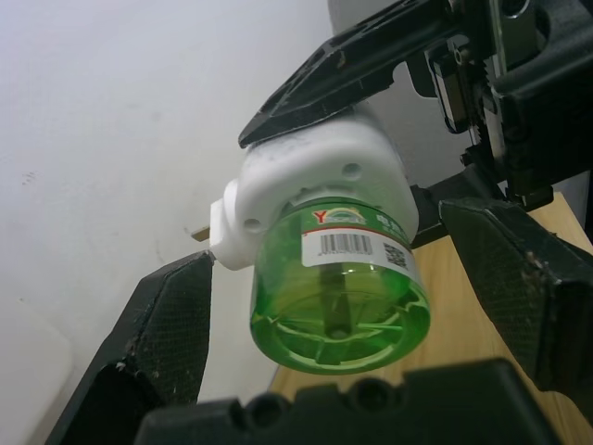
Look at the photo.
> depth of point (55, 19)
[cm]
22.4cm
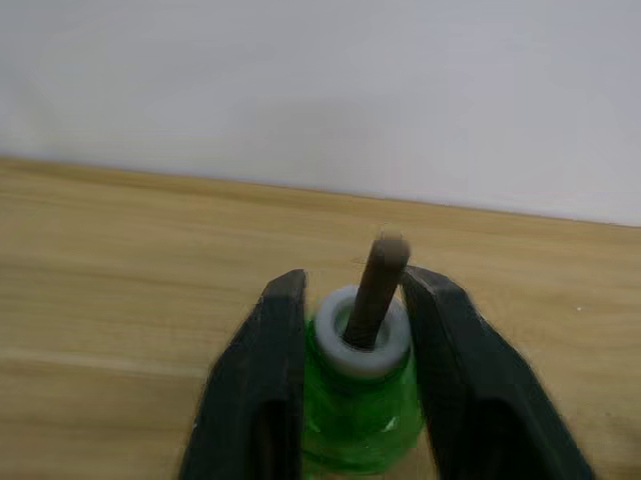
> depth of point (396, 432)
[cm]
9.0cm
